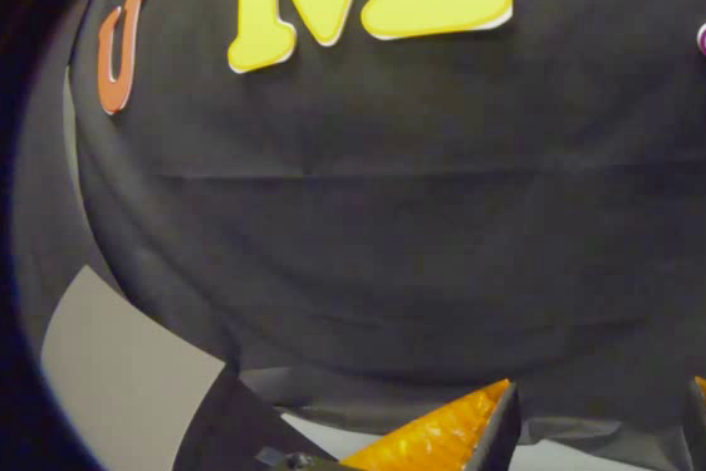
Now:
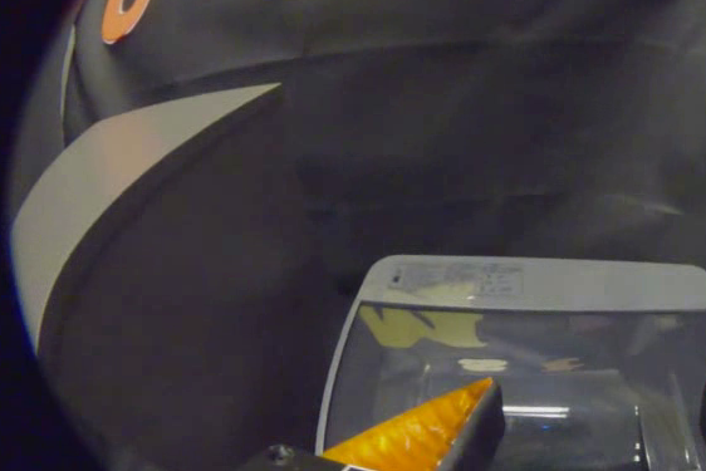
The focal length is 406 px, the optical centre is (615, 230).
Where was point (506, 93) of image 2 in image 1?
[570, 226]
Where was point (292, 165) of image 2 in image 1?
[321, 283]
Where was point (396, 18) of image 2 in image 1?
[407, 130]
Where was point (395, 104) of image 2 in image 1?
[428, 236]
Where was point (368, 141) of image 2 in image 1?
[404, 271]
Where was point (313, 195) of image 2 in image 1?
[351, 312]
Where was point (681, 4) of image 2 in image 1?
out of view
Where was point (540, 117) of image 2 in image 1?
[616, 252]
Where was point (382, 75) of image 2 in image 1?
[405, 203]
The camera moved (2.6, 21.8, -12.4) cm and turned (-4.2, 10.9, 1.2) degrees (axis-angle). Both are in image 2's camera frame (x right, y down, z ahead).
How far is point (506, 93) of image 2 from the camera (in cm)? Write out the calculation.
Same point in image 1: (570, 226)
Lens distortion: too large to triangulate
Estimated depth ≈ 61.4 cm
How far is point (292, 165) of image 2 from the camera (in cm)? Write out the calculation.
Same point in image 1: (321, 283)
Lens distortion: too large to triangulate
Estimated depth ≈ 56.9 cm
